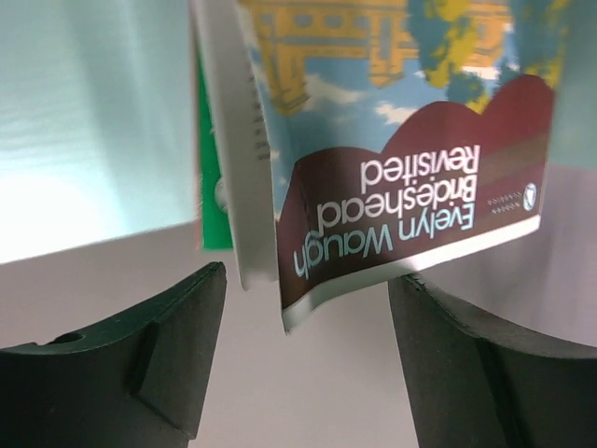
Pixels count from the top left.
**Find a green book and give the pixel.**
(213, 200)

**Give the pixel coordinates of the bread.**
not found

